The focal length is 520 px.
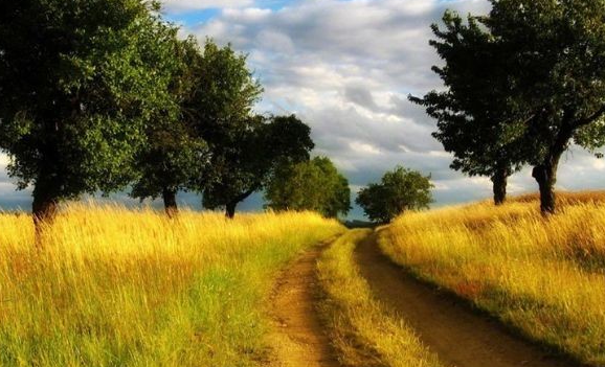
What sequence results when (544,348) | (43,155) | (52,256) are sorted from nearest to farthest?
1. (544,348)
2. (52,256)
3. (43,155)

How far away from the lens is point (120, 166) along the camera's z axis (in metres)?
17.0

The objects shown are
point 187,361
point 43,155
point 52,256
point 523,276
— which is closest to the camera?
point 187,361

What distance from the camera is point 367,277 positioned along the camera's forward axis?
50.2 feet

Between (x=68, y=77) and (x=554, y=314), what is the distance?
1226 centimetres

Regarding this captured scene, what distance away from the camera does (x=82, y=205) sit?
1473cm

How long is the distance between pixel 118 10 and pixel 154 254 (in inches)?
259

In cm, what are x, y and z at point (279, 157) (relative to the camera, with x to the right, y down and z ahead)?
(-136, -157, 3114)

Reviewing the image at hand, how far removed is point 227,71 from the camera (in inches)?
1055

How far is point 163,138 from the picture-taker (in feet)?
68.8

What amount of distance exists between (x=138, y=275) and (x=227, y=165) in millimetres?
20656

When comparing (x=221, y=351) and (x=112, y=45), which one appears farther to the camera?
(x=112, y=45)

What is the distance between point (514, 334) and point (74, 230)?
9.61 metres

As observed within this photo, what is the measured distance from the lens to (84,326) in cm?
674

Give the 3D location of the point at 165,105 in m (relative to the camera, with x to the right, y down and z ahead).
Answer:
(-5.16, -2.96, 19.41)

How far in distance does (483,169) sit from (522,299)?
66.6ft

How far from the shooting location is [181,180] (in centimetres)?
2609

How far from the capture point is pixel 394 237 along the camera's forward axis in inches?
1107

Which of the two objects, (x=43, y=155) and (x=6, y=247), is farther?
(x=43, y=155)

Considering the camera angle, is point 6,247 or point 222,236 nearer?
point 6,247

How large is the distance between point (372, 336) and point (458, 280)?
17.1 ft

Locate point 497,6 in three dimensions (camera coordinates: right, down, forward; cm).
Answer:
(935, -849, 2494)

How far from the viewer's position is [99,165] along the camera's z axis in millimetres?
15127
